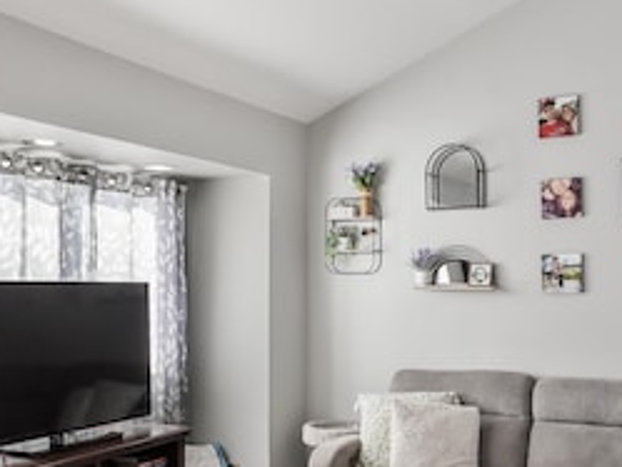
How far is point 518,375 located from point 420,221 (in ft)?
3.39

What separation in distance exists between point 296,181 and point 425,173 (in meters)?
0.79

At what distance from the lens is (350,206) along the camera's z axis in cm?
505

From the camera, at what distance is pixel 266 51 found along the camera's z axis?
419 cm

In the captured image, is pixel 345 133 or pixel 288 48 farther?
pixel 345 133

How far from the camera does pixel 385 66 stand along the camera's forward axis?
15.9 feet

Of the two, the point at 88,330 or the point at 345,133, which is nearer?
the point at 88,330

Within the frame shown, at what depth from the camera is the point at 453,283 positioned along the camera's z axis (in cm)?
464

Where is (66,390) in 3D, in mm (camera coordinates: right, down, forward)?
(-1026, 669, 3617)

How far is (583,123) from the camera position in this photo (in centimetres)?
444

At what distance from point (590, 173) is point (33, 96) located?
2.72 m

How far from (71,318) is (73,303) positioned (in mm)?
66

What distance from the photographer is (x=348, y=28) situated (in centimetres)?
429

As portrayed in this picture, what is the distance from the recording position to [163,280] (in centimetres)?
479

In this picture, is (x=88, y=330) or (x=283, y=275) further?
(x=283, y=275)

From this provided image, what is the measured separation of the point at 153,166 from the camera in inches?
176

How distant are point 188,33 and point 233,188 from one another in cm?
130

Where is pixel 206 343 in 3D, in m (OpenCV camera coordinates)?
(-0.61, 0.65, 5.02)

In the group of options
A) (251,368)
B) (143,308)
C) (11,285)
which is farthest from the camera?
(251,368)

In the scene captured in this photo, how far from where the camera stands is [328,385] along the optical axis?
5.06m

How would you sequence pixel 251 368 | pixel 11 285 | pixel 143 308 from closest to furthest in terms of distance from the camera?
pixel 11 285 → pixel 143 308 → pixel 251 368

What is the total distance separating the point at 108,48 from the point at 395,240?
197cm

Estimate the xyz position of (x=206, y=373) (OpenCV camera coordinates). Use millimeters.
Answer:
(-611, 829, 5004)
